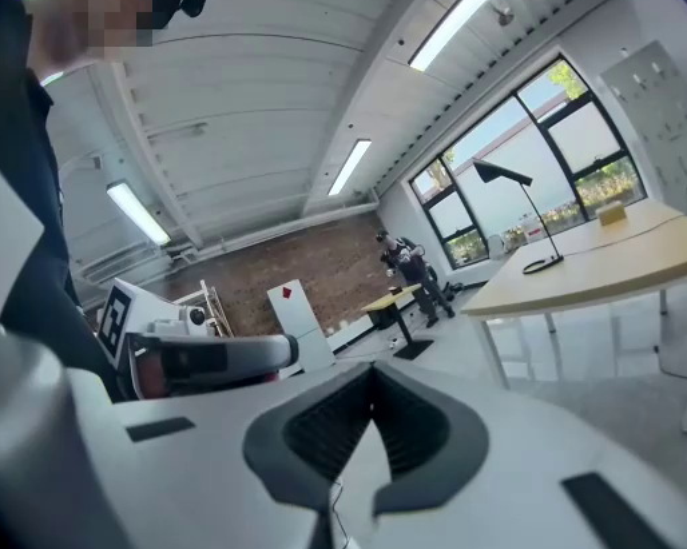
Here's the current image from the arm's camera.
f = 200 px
far object pixel x=365, y=132 vs pixel x=337, y=345 ... Pixel x=337, y=345
distance between pixel x=365, y=132 and pixel x=219, y=152 ... 188 cm
distant one of pixel x=219, y=152, pixel x=406, y=314 ... Pixel x=406, y=314
camera depth of pixel x=449, y=265 ... 384 cm
est. distance pixel x=406, y=314 to pixel x=337, y=345 ... 151 cm
pixel x=386, y=330 camera depth ... 366 cm
